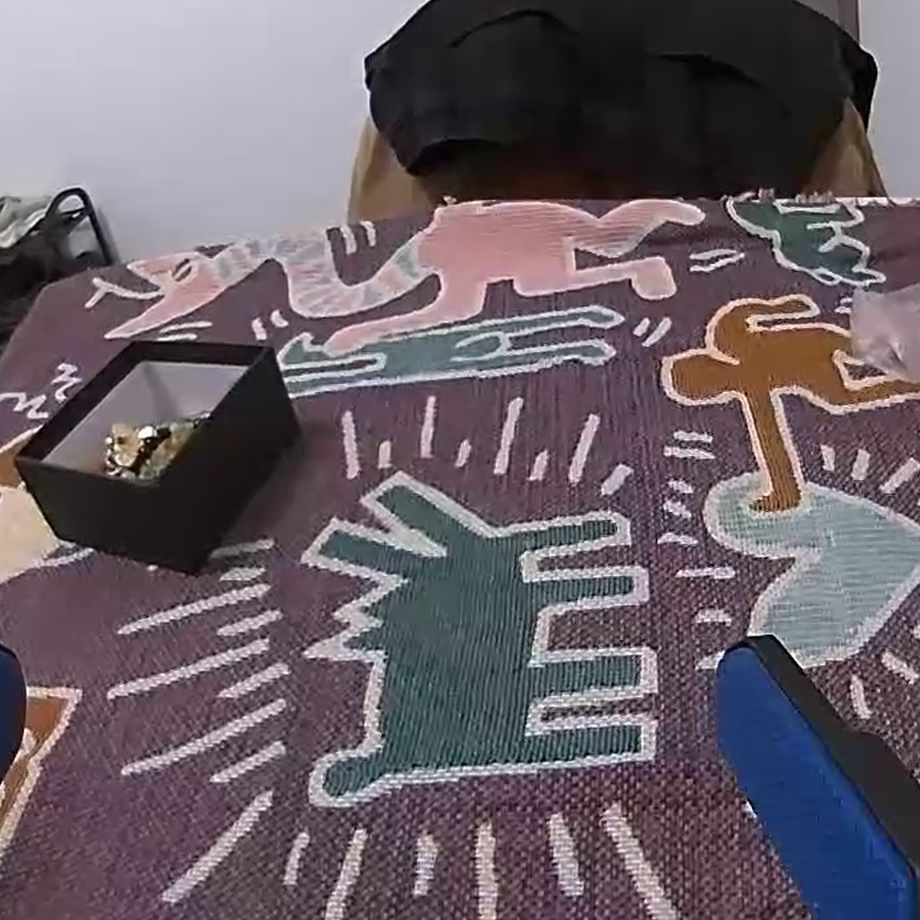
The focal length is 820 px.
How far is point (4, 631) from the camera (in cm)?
38.3
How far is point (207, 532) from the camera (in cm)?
39.6
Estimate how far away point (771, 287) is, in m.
0.486
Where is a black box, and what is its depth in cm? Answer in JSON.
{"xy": [170, 519], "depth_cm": 37.1}
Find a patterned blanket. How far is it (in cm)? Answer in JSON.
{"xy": [370, 874], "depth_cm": 25.0}
